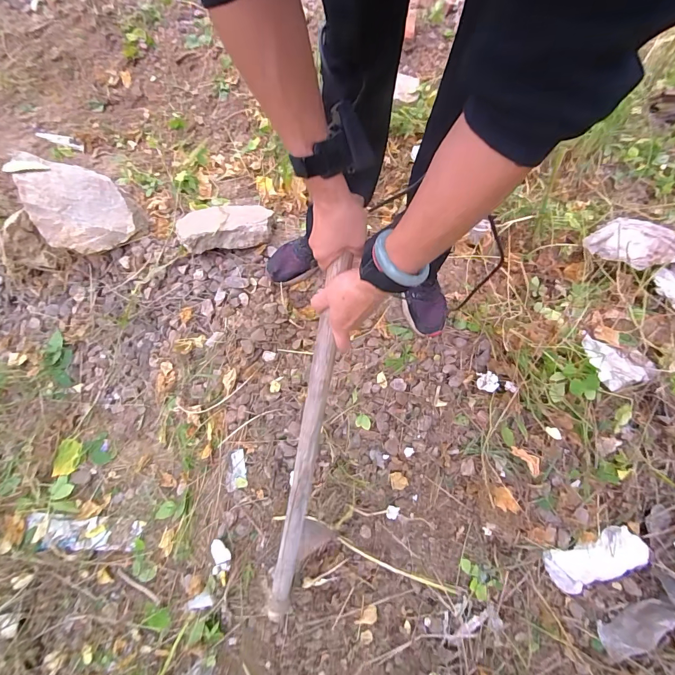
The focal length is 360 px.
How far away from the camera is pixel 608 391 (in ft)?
2.31

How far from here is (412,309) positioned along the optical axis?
0.80 metres

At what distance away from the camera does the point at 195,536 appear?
722 millimetres

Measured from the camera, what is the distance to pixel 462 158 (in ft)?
0.88

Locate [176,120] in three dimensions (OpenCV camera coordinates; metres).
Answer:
(-0.567, -0.765, 1.277)

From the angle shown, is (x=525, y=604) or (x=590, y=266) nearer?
(x=525, y=604)

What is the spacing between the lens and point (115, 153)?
118.6 centimetres

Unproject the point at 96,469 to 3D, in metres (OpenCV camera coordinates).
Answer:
(-0.524, 0.288, 0.790)

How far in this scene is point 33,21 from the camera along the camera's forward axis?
1.43 metres

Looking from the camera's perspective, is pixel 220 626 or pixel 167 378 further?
pixel 167 378

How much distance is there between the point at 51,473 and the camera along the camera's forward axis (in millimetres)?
785

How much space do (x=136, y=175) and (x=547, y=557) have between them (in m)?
1.43

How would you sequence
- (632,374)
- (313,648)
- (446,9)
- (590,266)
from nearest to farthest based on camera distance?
1. (313,648)
2. (632,374)
3. (590,266)
4. (446,9)

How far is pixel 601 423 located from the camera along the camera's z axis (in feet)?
2.42

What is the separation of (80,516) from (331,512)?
1.697 ft

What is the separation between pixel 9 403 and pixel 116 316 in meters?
0.32

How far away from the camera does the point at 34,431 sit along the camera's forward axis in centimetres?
82.9

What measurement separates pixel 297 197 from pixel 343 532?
2.865 feet

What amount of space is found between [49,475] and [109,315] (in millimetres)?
368

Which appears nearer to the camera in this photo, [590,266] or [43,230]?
[43,230]

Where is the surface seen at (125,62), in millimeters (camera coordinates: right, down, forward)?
(-794, -1033, 1362)

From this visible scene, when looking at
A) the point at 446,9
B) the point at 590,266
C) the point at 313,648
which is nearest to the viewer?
the point at 313,648

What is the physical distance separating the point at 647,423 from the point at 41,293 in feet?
4.57
